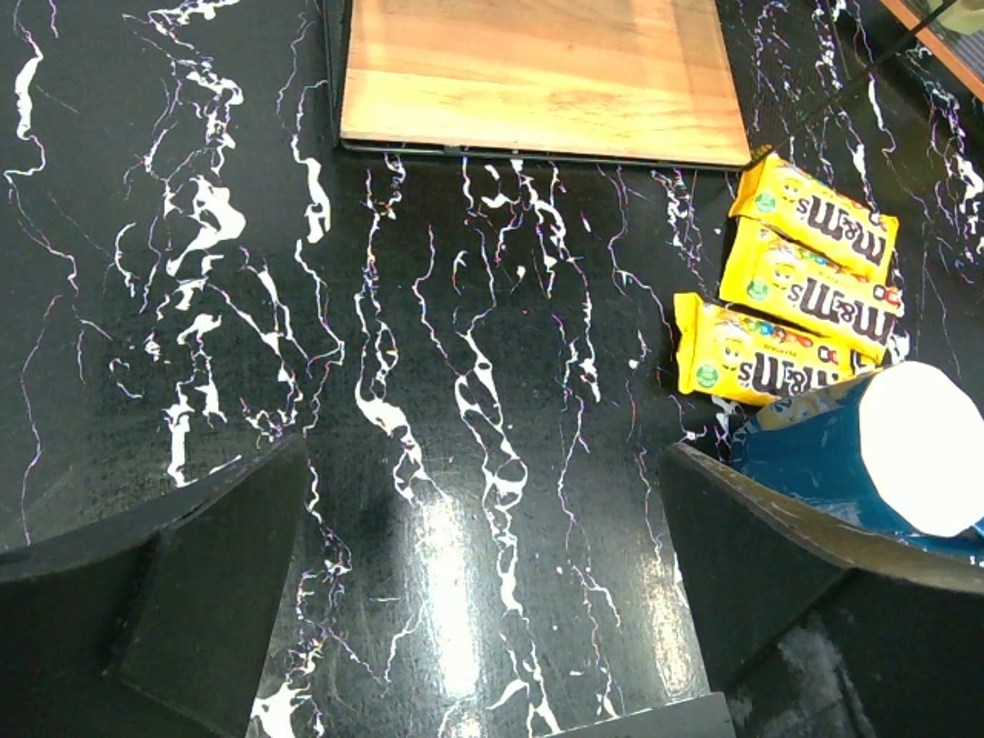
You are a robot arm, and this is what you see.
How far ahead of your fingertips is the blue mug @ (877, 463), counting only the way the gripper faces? roughly 6.3 cm
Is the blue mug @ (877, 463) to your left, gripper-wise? nope
